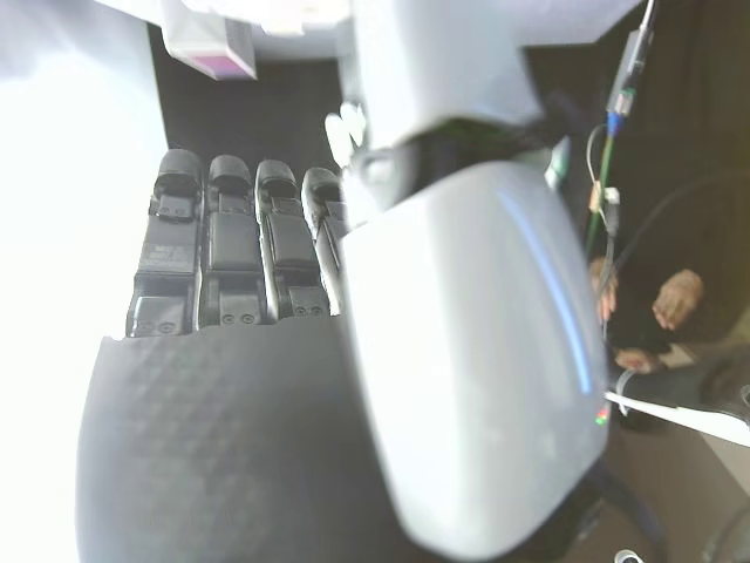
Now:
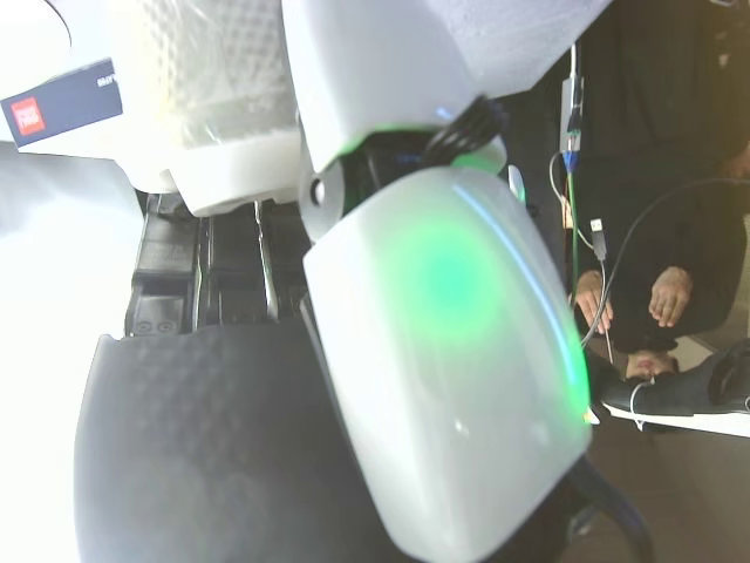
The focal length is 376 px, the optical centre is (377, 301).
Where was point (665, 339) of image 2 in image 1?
[660, 342]
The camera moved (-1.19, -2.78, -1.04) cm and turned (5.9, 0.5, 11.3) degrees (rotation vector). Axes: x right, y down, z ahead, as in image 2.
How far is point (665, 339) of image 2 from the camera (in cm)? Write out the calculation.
In image 1: (660, 342)
Lens distortion: too large to triangulate
Estimated depth: about 55.6 cm
